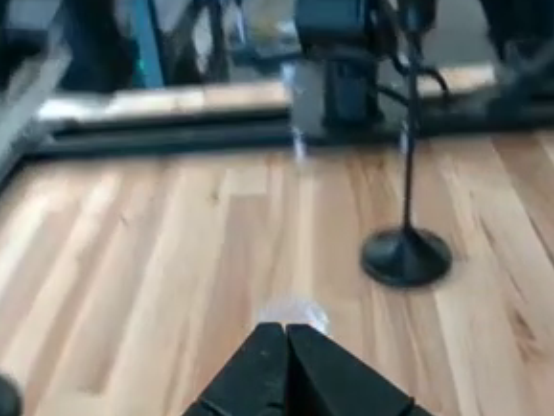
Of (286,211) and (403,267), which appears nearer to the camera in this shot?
(403,267)

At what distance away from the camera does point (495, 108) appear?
64.7 centimetres

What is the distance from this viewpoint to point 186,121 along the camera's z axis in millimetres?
730

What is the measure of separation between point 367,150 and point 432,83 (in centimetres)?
13.3

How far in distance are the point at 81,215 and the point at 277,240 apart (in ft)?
0.67

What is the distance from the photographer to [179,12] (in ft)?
6.42

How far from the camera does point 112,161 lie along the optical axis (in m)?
0.69

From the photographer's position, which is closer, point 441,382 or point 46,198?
point 441,382

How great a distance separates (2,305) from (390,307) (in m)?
0.31

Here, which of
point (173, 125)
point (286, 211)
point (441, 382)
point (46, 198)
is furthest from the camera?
point (173, 125)

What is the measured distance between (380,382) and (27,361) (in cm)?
41.2

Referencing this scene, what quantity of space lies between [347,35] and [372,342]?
0.962ft

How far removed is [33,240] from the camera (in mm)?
567

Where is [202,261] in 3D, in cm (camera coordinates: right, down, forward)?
(-6.3, 4.5, 51.8)

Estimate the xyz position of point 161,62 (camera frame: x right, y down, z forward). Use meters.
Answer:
(-0.332, -0.415, 1.794)

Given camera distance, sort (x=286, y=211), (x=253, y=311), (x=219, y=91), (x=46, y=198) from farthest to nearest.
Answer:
(x=219, y=91)
(x=46, y=198)
(x=286, y=211)
(x=253, y=311)

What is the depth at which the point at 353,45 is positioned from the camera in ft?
1.95

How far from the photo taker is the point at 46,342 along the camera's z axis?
449mm

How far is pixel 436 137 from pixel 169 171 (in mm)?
280

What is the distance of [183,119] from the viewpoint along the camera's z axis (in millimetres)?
732

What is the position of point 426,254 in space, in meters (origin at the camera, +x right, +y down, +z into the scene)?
(0.113, 0.036, 0.481)

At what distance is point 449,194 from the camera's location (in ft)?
1.88

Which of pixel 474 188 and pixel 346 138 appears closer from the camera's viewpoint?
pixel 474 188
